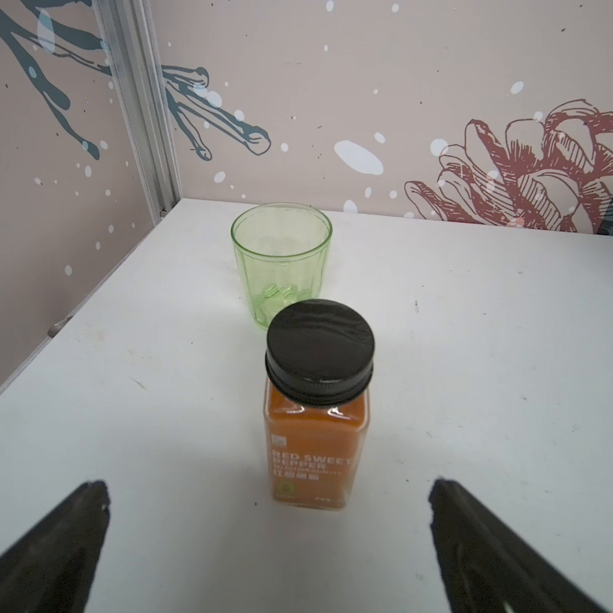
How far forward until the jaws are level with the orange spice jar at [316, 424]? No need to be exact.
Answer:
4 centimetres
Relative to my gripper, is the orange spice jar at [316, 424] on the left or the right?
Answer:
Right
